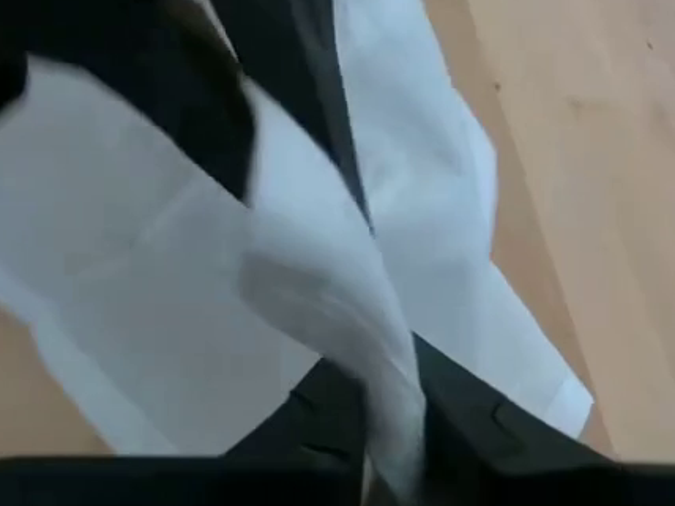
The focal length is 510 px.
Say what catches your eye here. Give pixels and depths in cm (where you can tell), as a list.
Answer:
- towel (331, 316)
- table (647, 212): 27.5 cm

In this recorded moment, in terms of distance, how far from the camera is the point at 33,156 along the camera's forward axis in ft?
0.654

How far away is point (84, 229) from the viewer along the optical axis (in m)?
0.193

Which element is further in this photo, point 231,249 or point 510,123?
point 510,123

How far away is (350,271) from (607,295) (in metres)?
0.206

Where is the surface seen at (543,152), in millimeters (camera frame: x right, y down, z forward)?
(110, -54, 273)

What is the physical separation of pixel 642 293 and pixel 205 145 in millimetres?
240

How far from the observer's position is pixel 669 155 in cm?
29.8

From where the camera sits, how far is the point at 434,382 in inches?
3.10

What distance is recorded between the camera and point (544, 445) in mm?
60

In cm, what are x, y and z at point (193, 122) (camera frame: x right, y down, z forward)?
(-2.5, -2.3, 8.9)

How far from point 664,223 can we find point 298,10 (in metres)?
0.266

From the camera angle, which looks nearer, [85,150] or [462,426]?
[462,426]

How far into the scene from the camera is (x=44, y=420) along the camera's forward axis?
164mm

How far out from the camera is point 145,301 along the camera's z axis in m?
0.188

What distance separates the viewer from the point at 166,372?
180mm

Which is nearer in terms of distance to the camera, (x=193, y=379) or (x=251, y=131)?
(x=251, y=131)
